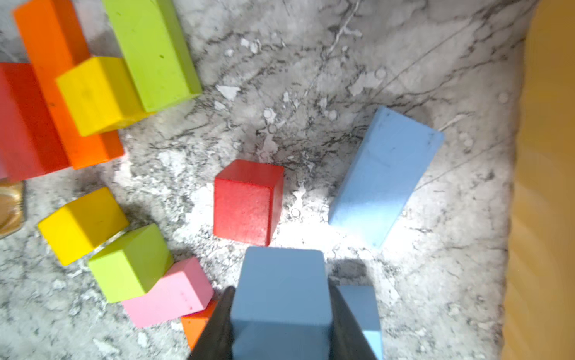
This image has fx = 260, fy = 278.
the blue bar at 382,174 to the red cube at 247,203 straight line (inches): 2.6
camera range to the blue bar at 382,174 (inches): 4.9
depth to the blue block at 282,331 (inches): 3.1
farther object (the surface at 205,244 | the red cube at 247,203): surface at 205,244
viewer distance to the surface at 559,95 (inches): 3.4
